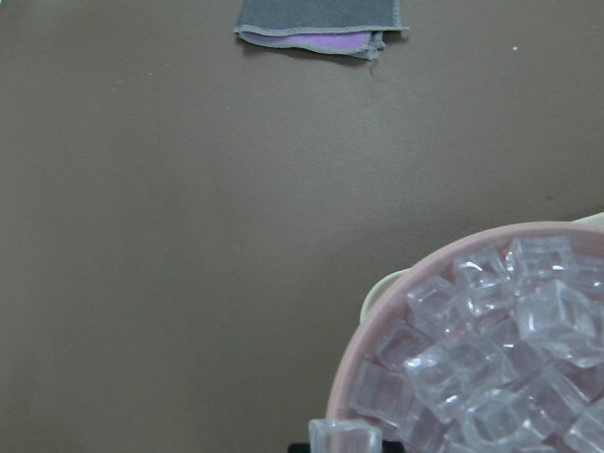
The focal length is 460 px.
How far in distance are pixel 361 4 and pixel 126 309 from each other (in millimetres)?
295

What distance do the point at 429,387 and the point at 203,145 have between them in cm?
24.2

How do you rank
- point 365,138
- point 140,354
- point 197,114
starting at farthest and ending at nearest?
1. point 197,114
2. point 365,138
3. point 140,354

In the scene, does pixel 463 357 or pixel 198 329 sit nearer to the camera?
pixel 463 357

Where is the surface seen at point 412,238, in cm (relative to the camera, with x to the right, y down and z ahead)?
(7.5, 0.8, 30.8)

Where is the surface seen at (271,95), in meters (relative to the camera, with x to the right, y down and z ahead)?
(-0.024, -0.104, 0.359)

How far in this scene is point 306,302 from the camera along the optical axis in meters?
0.304

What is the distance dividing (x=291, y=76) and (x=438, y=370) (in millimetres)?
253

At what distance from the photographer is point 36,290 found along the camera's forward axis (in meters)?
0.333

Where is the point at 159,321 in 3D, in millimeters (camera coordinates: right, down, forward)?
(-98, 65, 314)

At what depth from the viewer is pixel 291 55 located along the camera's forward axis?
369mm

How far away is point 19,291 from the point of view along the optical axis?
0.335m

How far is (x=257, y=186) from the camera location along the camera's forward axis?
33.6 cm

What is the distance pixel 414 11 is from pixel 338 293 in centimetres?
23.7

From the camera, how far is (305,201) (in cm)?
32.7

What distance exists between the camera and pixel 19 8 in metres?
0.426

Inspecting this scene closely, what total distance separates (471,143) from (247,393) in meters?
0.230

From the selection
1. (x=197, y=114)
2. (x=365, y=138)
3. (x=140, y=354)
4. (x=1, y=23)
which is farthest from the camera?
(x=1, y=23)

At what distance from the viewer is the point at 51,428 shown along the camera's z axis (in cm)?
30.0

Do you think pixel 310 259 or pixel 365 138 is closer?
pixel 310 259

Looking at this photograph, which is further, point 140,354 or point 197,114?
point 197,114

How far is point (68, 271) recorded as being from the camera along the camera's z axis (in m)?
0.335

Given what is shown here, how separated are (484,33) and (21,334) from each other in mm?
409
